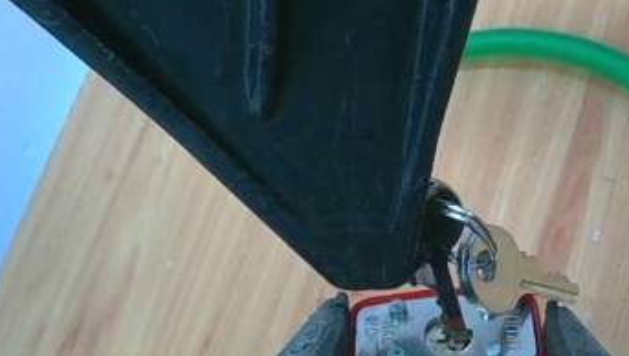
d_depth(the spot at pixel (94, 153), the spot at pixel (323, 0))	469 mm
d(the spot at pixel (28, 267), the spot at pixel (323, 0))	509 mm
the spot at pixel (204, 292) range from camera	414 mm
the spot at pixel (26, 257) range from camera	572 mm
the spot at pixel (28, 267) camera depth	564 mm
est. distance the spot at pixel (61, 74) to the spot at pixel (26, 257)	146 mm
